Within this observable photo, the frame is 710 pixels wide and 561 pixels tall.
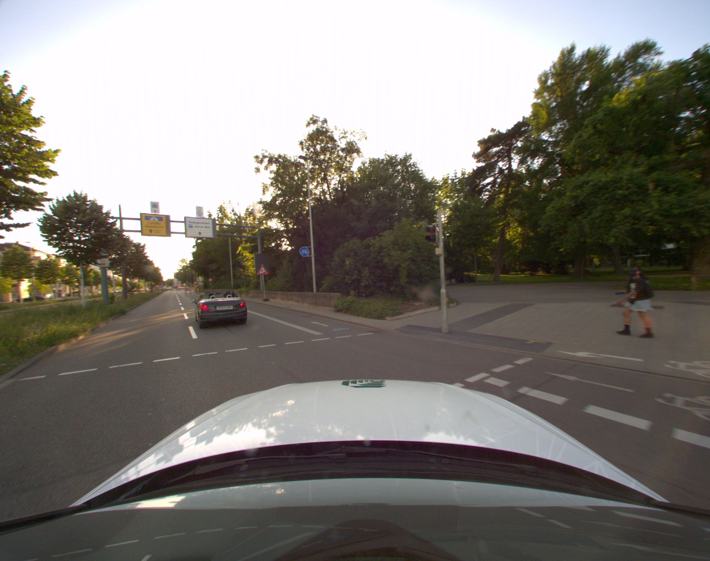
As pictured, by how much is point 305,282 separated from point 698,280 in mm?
24045

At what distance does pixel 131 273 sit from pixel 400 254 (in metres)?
34.5

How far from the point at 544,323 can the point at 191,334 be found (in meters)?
11.3

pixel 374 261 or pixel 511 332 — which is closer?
pixel 511 332

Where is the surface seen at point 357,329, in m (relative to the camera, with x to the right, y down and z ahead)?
(-0.09, 1.68, 8.87)

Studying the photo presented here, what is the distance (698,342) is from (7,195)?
1600 centimetres

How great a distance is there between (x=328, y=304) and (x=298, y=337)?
19.1 ft

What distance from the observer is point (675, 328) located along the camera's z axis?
20.8ft

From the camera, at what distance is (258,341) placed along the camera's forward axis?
7486mm

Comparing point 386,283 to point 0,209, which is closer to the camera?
point 0,209

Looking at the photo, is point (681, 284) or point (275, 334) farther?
point (681, 284)

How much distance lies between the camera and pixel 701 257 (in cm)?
1567

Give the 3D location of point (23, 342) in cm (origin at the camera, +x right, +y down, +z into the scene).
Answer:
(-859, 161, 678)

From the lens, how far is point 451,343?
664 cm

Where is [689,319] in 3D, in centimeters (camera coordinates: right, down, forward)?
(886, 107, 714)

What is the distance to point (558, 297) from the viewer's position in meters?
13.3

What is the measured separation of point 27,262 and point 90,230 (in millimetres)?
31524

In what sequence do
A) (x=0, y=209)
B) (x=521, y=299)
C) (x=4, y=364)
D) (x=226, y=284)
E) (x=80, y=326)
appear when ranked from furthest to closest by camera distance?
1. (x=226, y=284)
2. (x=521, y=299)
3. (x=80, y=326)
4. (x=0, y=209)
5. (x=4, y=364)

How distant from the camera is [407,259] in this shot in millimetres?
12793

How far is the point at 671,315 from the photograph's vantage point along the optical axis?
25.0 ft

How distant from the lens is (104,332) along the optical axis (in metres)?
9.92

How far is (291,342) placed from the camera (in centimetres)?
721

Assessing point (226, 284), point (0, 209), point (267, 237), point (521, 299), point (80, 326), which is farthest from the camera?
point (226, 284)
